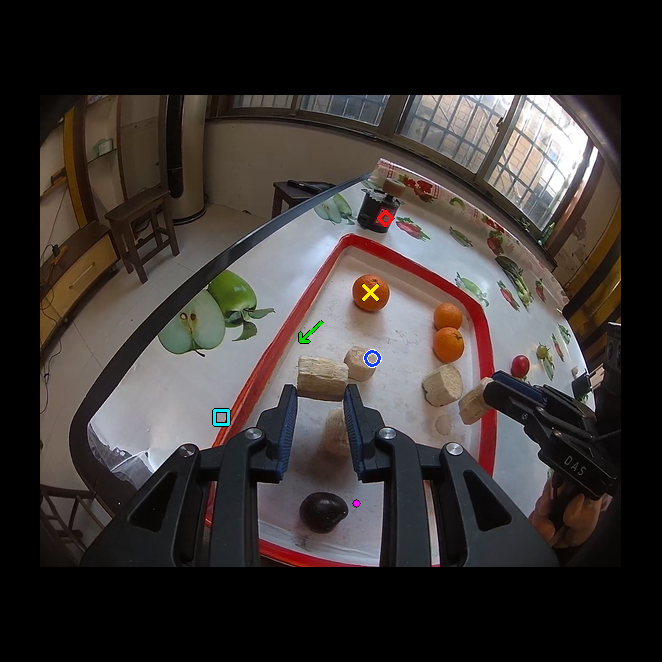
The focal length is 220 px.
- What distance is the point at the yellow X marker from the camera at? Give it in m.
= 0.198
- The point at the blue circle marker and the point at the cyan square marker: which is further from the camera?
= point at the blue circle marker
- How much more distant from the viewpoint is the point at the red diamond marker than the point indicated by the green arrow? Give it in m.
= 0.128
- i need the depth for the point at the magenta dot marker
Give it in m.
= 0.119
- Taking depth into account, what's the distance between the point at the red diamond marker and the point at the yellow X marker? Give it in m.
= 0.192
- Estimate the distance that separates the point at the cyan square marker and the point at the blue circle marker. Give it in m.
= 0.119
